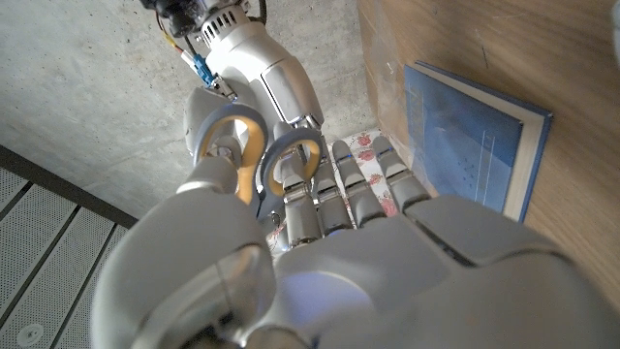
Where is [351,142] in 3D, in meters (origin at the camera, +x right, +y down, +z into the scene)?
(0.193, -0.146, 0.903)

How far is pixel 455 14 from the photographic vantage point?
23.2 centimetres

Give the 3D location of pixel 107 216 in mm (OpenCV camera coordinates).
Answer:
(-1161, 198, 1264)

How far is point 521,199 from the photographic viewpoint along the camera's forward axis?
0.20 metres

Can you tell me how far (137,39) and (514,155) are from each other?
97.4 centimetres

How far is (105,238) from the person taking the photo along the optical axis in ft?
4.07

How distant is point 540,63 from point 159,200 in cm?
156.6

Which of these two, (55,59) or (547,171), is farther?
(55,59)

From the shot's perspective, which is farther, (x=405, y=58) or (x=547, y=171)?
(x=405, y=58)

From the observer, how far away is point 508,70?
0.19 metres

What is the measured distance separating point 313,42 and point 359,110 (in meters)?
0.33

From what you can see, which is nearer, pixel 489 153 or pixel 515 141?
pixel 515 141

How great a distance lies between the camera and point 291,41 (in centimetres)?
73.7

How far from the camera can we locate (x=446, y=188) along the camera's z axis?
0.31 meters

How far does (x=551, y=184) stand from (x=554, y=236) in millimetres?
43

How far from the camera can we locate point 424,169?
37.7 cm

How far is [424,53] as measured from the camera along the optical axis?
1.062ft
